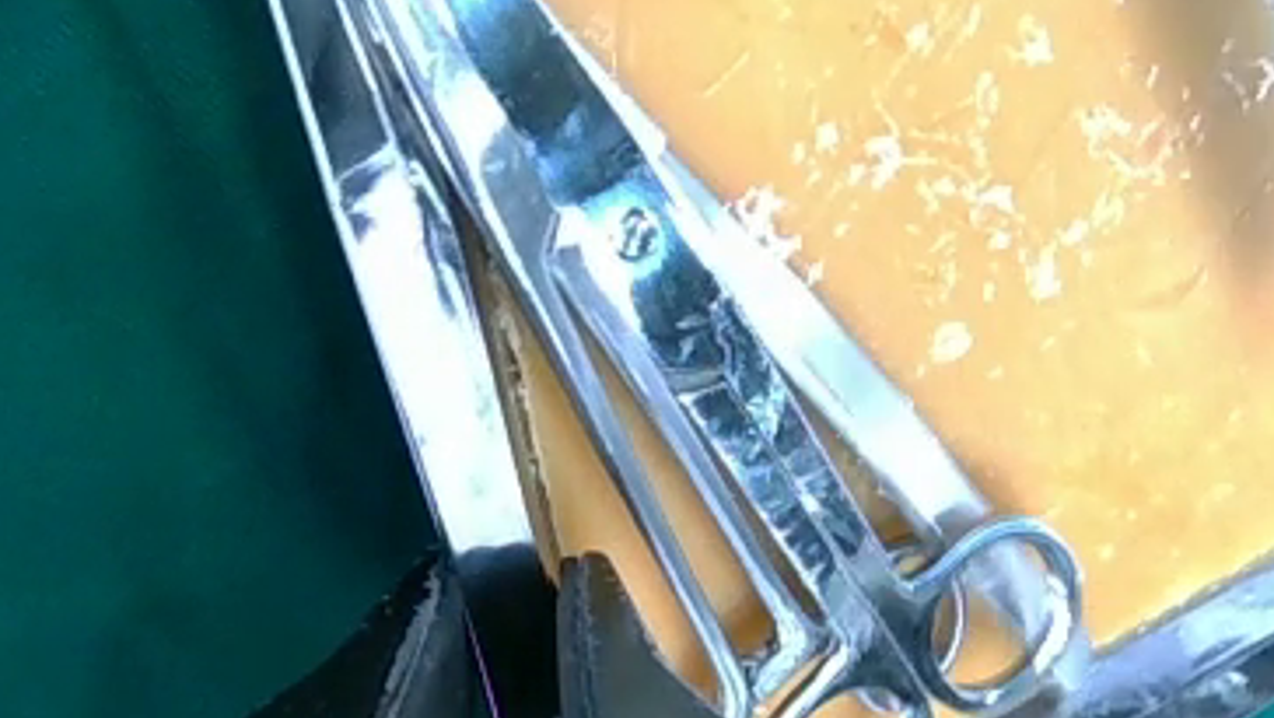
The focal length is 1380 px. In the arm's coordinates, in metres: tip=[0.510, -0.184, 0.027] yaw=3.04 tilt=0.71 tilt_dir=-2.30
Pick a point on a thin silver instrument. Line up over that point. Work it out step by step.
Thin silver instrument: pixel (642, 295)
Going straight down, the gripper lands at: (515, 569)
Error right in the picture ~ 0.011 m
Error up in the picture ~ 0.031 m
Picture right, in the arm's axes = (cos(yaw), sin(yaw)) = (cos(3.04), sin(3.04)) = (-0.995, 0.101)
Picture up, in the arm's axes = (-sin(yaw), cos(yaw)) = (-0.101, -0.995)
Move = error right * picture right + error up * picture up = 0.011 * (-0.995, 0.101) + 0.031 * (-0.101, -0.995) = (-0.014, -0.030) m
New position = tip + move = (0.510, -0.184) + (-0.014, -0.030) = (0.496, -0.214) m
Length of the move = sqrt((-0.014)**2 + (-0.030)**2) = 0.033 m
Lined up before the move (within 0.02 m)? 0.033 >= 0.02, so no
